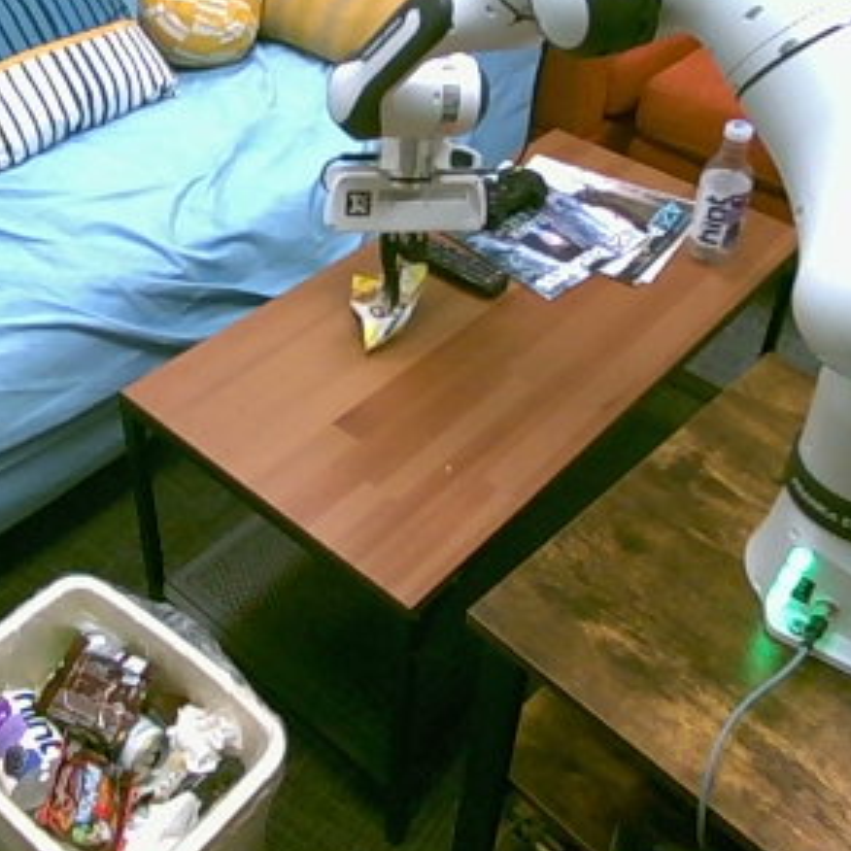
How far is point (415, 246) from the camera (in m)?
1.438
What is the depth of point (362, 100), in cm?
123.2
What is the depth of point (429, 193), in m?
1.419
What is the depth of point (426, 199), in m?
1.418
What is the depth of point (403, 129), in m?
1.271
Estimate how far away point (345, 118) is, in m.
1.260
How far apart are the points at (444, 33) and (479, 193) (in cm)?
34.0
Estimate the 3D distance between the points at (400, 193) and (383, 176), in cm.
3.2
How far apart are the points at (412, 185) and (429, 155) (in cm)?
4.2
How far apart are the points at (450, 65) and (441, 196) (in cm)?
19.8
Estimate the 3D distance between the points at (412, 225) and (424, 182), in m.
0.058
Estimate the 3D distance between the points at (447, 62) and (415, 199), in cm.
19.8
